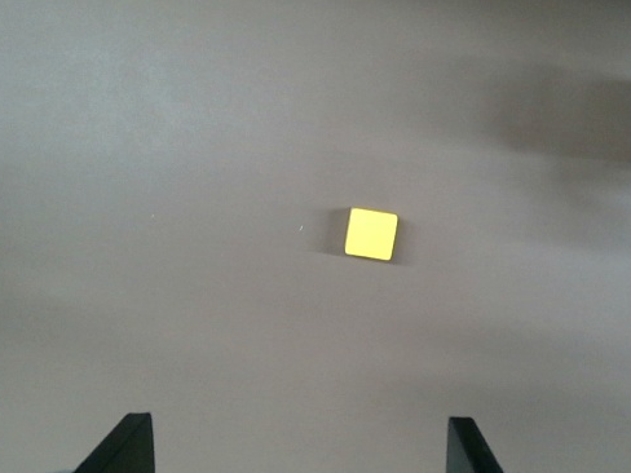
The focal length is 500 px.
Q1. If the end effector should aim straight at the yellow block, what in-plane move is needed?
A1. right: 49 mm, up: 31 mm

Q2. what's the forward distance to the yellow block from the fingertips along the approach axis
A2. 378 mm

